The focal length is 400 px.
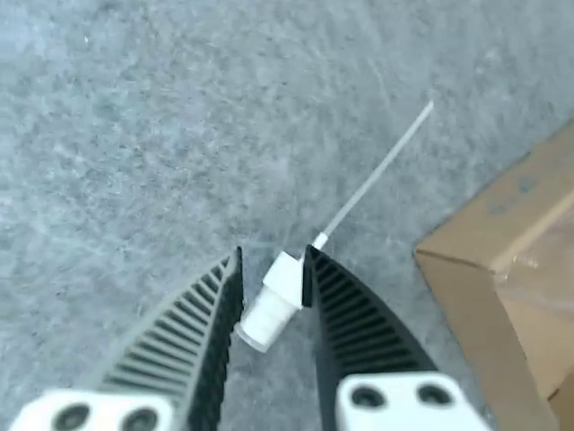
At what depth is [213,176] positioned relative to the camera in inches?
7.03

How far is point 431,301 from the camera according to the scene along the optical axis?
0.22 m

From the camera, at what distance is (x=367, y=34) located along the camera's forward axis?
20.3 cm

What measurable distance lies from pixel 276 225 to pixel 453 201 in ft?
0.34

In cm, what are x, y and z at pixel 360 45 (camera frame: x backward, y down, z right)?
(-20.2, -8.6, 3.7)

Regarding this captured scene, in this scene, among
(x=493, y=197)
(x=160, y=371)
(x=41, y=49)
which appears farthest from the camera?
(x=493, y=197)

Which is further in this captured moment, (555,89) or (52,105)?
(555,89)

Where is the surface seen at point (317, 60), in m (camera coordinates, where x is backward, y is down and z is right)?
(-0.193, -0.075, 0.015)

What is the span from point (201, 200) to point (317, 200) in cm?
5.5

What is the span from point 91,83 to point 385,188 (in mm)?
143

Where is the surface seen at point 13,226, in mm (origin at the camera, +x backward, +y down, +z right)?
(-156, 3, -105)

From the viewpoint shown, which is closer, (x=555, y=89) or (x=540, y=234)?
(x=540, y=234)

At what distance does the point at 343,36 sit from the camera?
0.650ft

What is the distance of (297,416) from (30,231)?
0.474 feet

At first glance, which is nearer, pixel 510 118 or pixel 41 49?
pixel 41 49

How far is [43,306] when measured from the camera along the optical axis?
16.1 centimetres

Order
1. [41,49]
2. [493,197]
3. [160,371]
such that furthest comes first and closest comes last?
[493,197] > [41,49] > [160,371]

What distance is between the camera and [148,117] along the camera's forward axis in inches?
6.68

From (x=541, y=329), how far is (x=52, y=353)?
271 mm

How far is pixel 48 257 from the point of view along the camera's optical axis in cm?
16.0

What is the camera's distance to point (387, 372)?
0.09 metres

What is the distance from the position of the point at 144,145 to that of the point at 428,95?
0.484ft

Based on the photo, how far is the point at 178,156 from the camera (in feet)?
0.57
